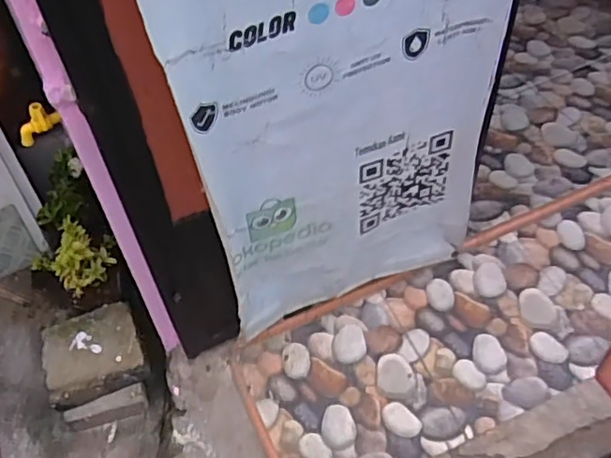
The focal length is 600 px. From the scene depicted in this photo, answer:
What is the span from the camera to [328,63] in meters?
0.931

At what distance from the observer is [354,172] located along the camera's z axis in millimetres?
1149

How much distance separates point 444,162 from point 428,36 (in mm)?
320

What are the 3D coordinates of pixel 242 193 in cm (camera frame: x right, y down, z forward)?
(-11.3, -6.4, 106.1)

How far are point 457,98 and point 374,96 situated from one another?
0.593 feet

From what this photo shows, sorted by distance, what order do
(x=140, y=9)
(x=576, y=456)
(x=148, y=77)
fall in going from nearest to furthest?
1. (x=140, y=9)
2. (x=148, y=77)
3. (x=576, y=456)

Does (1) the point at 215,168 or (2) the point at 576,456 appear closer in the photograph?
(1) the point at 215,168

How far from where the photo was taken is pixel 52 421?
1482 mm

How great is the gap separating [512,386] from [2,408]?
1265 millimetres

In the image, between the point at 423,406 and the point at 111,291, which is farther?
the point at 111,291

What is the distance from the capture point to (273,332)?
145.2cm

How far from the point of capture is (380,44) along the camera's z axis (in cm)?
94.5

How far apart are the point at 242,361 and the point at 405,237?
480 millimetres

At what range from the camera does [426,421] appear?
139.5 centimetres

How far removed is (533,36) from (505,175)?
674 millimetres

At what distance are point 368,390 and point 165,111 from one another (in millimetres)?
859

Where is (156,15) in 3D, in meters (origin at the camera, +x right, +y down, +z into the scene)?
(-0.188, -0.270, 0.741)

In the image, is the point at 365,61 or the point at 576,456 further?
the point at 576,456

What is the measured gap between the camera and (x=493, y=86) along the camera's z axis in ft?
3.603

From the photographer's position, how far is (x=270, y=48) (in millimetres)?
865

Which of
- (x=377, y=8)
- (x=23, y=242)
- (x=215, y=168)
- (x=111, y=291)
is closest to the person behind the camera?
(x=377, y=8)

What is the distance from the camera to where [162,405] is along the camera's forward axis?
59.03 inches

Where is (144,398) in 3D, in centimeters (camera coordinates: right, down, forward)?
(-39.8, 41.9, 146.2)
